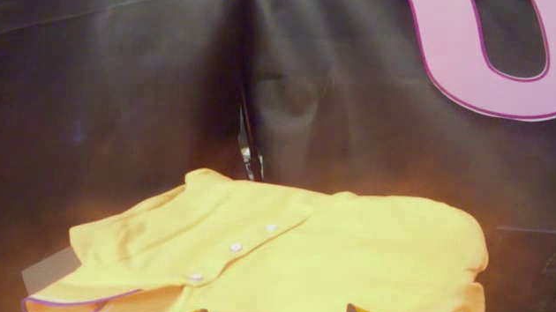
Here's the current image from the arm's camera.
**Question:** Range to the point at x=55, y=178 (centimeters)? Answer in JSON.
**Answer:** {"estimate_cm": 34.6}

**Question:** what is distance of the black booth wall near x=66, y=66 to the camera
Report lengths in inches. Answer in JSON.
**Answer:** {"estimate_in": 12.8}

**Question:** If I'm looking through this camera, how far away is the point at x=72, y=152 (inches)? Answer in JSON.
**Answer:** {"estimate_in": 14.1}

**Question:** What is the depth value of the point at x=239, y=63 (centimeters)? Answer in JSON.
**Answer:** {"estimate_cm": 50.5}

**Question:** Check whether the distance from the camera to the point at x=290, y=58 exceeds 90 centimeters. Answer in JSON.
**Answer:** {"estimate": false}

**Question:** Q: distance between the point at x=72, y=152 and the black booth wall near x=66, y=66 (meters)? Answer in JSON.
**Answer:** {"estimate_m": 0.152}

